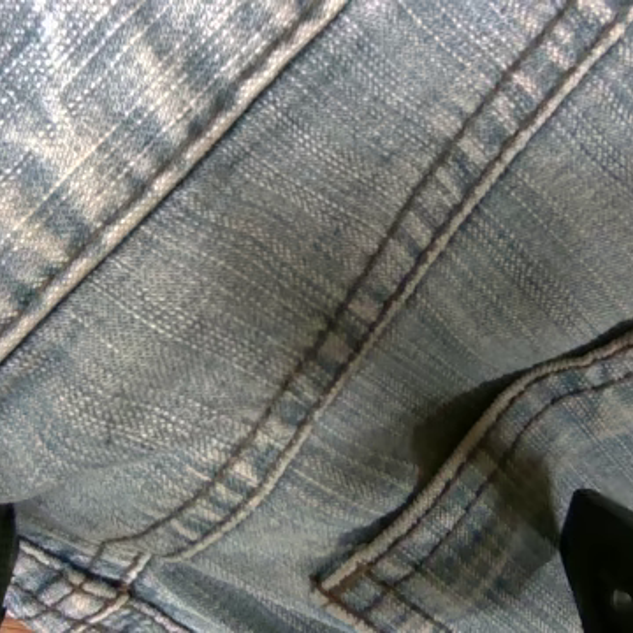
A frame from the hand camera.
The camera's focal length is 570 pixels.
How do I get my jaws over to the denim seams at column 380, row 299? Need all three directions. Measure in millimeters. Roughly is fine.
14 mm right, 35 mm up and 12 mm forward to get there.
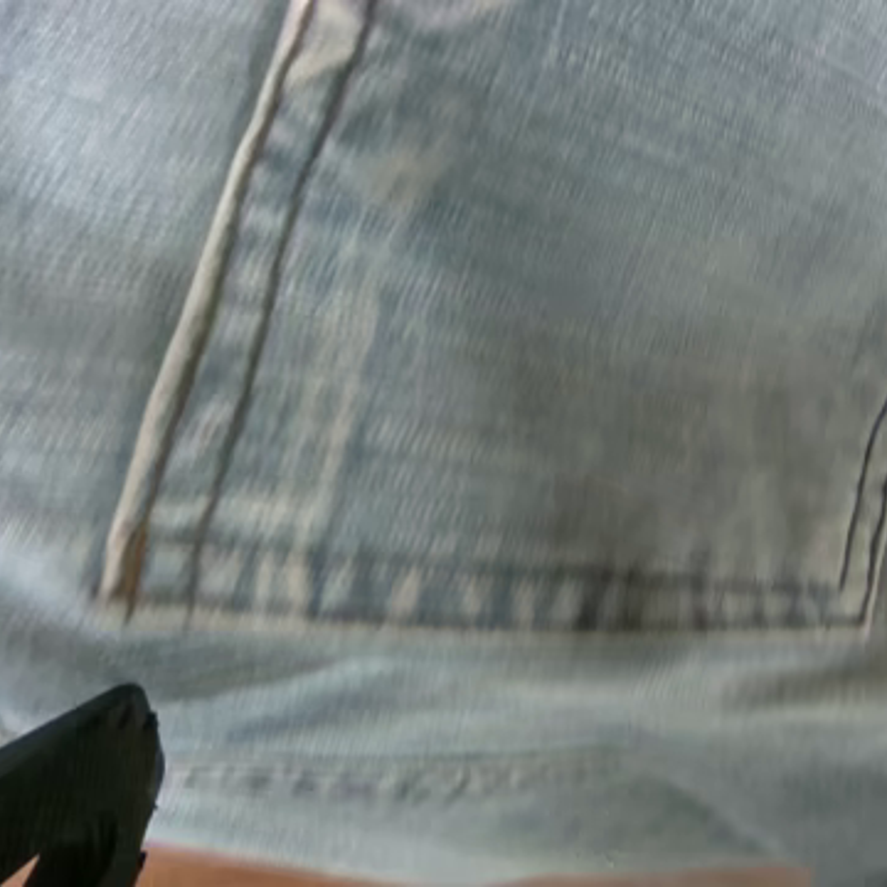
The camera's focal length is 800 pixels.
How do I get my jaws over to the back pocket at column 575, row 324? Need all three directions. Measure in millimeters. Roughly is fine.
5 mm right, 28 mm up and 70 mm forward to get there.
